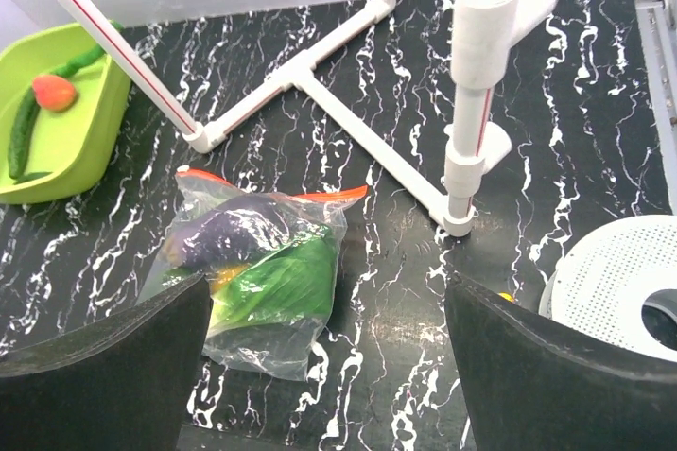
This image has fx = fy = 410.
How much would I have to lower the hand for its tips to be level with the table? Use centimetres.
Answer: 34.1 cm
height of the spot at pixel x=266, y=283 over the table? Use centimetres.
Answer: 9.6 cm
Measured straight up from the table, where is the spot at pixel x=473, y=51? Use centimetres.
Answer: 29.3 cm
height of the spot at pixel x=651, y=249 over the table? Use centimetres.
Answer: 6.7 cm
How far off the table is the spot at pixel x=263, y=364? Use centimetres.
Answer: 4.0 cm
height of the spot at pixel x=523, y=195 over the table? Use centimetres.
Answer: 0.0 cm
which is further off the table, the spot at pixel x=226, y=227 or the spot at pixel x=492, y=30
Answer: The spot at pixel x=492, y=30
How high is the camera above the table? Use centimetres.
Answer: 48.0 cm
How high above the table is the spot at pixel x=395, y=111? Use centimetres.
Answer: 0.0 cm
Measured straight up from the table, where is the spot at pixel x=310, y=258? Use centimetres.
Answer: 9.2 cm
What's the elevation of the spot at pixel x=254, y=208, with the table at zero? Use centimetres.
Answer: 11.8 cm
